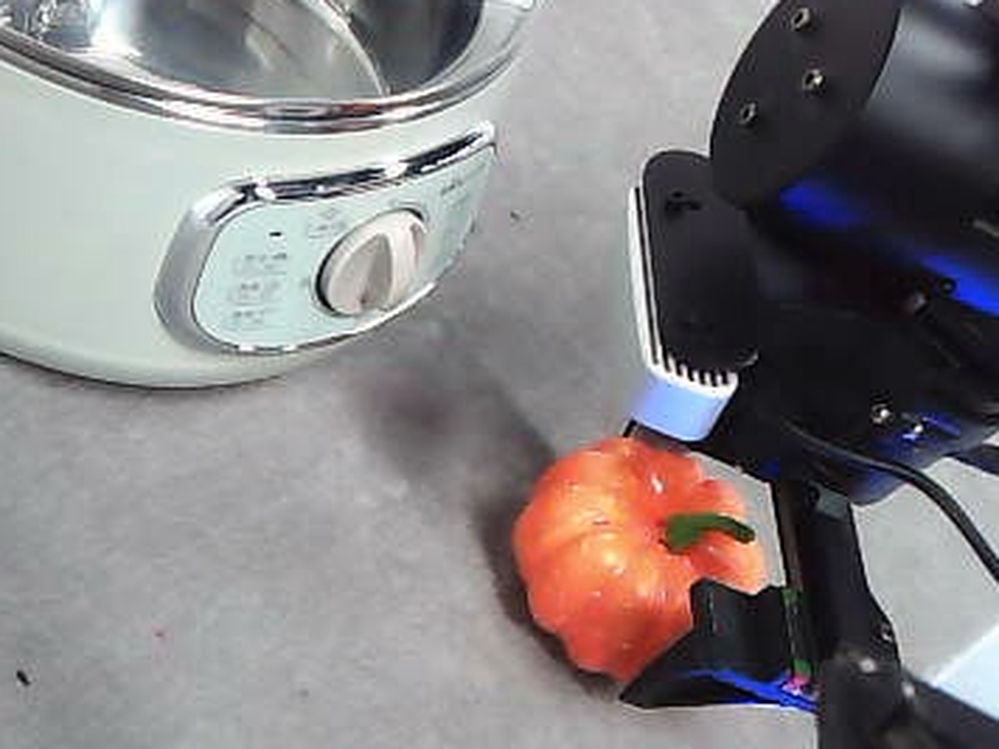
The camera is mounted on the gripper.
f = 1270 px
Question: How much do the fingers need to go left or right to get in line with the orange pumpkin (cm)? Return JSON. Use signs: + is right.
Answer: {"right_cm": 7.3}

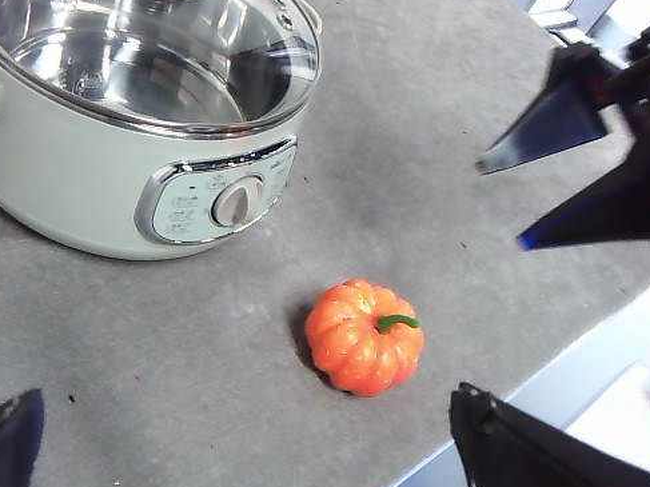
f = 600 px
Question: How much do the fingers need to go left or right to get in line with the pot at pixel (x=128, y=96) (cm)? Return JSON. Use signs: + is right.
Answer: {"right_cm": -9.6}

